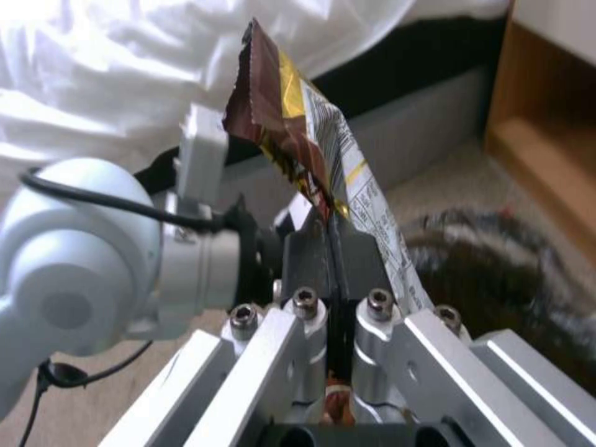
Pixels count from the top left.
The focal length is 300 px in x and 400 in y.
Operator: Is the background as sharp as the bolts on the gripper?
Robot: No, the background is blurrier than the bolts.
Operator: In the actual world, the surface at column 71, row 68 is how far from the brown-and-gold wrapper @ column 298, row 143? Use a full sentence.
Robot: The real-world distance between the surface at column 71, row 68 and the brown-and-gold wrapper @ column 298, row 143 is approximately 22.3 inches.
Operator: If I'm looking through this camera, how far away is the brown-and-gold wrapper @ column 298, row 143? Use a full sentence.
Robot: The brown-and-gold wrapper @ column 298, row 143 lies at roughly 5.7 inches from the camera.
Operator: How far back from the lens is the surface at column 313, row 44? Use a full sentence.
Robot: Looking through the camera, the surface at column 313, row 44 is about 20.9 inches away.
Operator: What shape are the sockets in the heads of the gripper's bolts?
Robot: The sockets are hexagonal.
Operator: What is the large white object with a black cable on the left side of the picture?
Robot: Part of a robot arm
